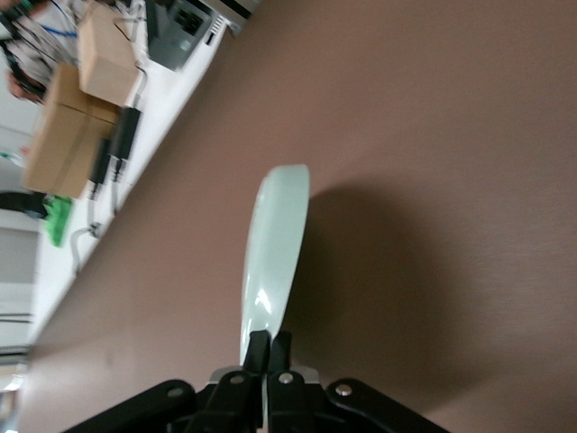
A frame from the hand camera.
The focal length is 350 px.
[request] is there a plate here
[reply] yes
[request] Who is nearer to the camera, the point at (376, 138) or the point at (130, 232)?
[reply] the point at (376, 138)
